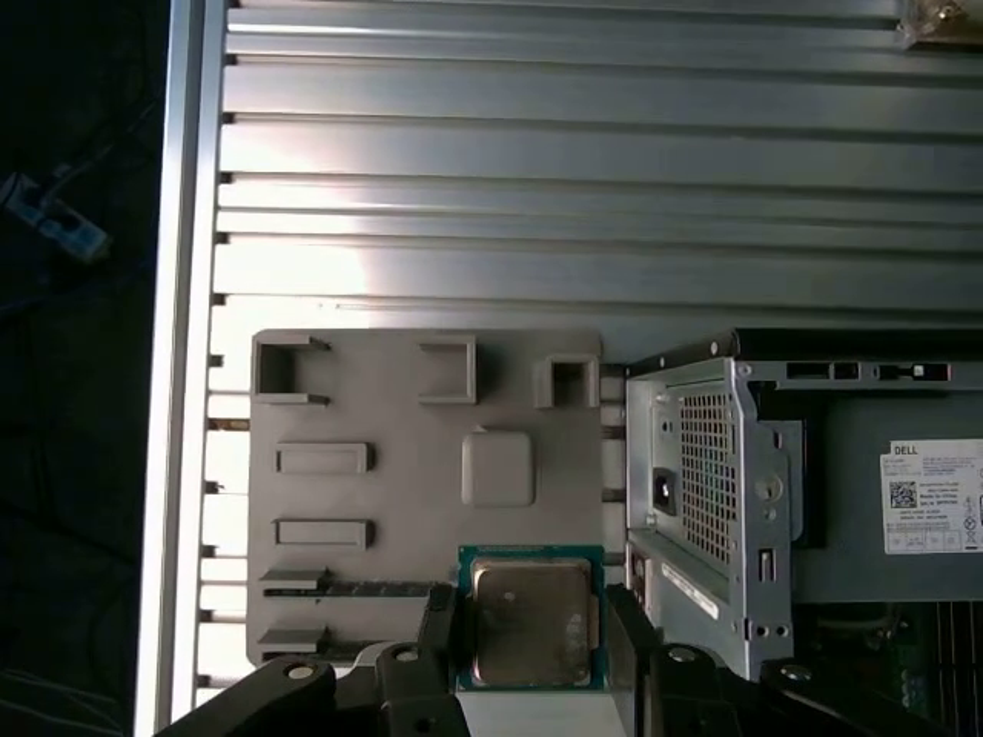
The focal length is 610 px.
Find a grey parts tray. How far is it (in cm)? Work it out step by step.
Pixel: (407, 446)
Opposite edges: (249, 496), (601, 496)
Span in the image = 601 - 249 = 352 px
Actual span ≈ 21.8 cm
Distance from the camera = focal length · actual span / span in the image = 610 · 21.8 / 352 = 37.8 cm
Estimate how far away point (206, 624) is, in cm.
37.7
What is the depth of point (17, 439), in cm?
117.7
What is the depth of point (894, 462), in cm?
22.8
